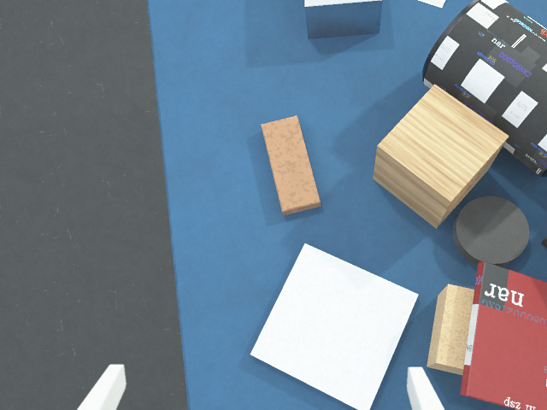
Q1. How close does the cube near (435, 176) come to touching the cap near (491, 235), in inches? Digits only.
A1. 0.2

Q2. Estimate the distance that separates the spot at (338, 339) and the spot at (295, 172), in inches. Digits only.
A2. 4.7

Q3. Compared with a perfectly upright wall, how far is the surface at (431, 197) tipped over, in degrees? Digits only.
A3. 0

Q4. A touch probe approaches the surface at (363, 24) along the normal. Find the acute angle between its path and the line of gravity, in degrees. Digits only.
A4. 90

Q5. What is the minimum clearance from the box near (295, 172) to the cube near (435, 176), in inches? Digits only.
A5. 1.6

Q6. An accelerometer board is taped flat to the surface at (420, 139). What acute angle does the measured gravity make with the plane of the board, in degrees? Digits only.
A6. 90

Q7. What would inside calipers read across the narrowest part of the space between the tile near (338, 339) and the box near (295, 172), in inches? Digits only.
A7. 1.0

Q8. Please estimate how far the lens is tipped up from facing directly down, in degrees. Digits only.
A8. 20

